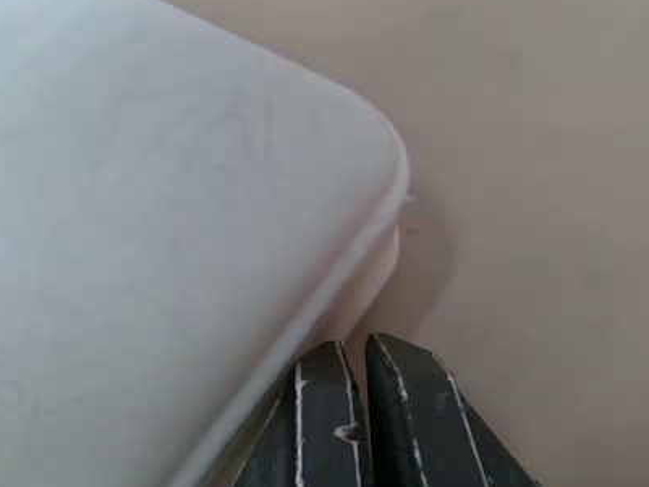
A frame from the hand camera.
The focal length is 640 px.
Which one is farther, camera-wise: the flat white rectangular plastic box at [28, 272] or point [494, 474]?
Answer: the flat white rectangular plastic box at [28, 272]
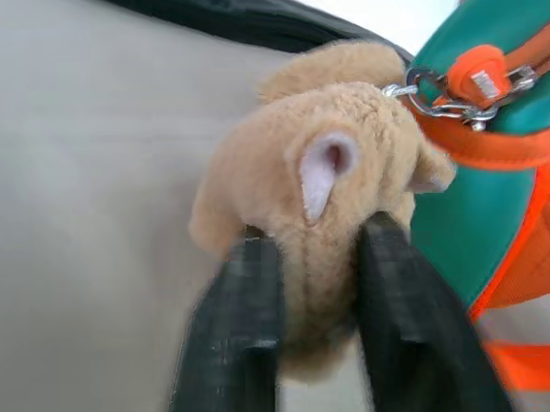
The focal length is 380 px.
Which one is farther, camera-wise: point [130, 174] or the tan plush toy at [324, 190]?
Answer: point [130, 174]
